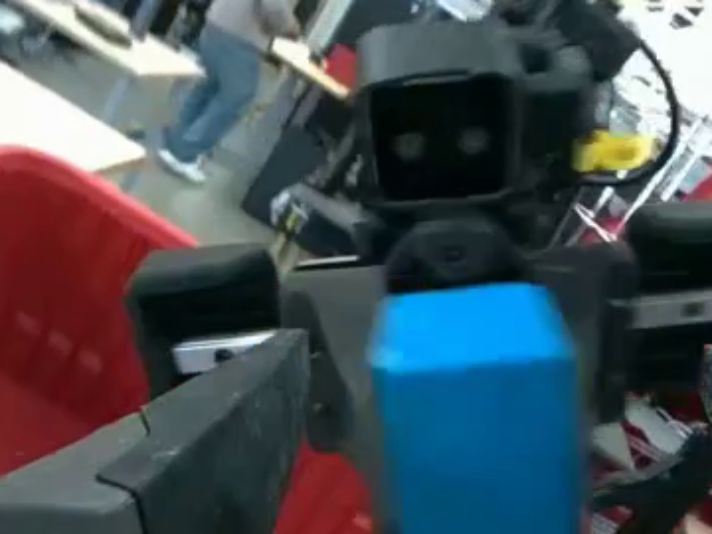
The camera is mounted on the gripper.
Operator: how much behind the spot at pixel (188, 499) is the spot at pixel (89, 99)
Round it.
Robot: That's about 325 cm.
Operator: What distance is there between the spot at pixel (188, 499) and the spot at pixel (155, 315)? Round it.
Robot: They're about 14 cm apart.
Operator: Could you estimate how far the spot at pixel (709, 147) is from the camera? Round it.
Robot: 225 cm.
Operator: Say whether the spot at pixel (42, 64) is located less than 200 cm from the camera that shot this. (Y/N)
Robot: N
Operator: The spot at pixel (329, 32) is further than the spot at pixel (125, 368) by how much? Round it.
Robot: Close to 424 cm.
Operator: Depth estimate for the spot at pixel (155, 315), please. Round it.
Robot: Estimated at 20 cm.
